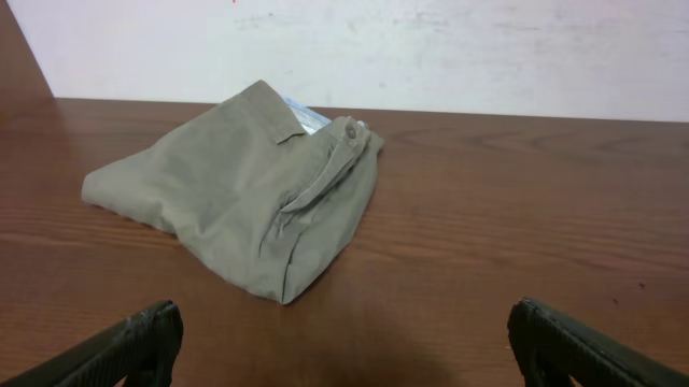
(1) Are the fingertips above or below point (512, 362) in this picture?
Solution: above
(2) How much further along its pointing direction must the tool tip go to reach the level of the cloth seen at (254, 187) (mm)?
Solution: 248
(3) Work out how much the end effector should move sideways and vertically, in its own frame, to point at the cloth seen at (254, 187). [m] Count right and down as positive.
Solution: (-0.093, 0.077)
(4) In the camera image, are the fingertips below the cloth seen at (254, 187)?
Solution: yes
